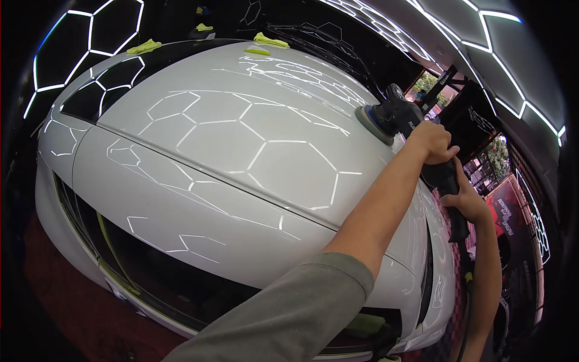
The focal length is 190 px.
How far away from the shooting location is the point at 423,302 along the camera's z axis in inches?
25.89

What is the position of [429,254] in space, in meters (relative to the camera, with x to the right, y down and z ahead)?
(0.948, 0.448, 0.916)

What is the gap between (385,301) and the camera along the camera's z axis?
0.847 feet

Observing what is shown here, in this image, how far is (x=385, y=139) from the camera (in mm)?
421

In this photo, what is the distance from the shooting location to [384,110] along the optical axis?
0.393m

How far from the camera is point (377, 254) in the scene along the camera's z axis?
15.2cm

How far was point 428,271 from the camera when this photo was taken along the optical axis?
80.9 cm

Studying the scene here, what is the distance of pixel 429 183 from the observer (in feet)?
1.027

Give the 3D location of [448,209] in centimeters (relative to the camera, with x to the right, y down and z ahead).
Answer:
(31.4, 4.1, 26.0)

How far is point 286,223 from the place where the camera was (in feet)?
0.881

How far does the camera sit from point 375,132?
40.9cm
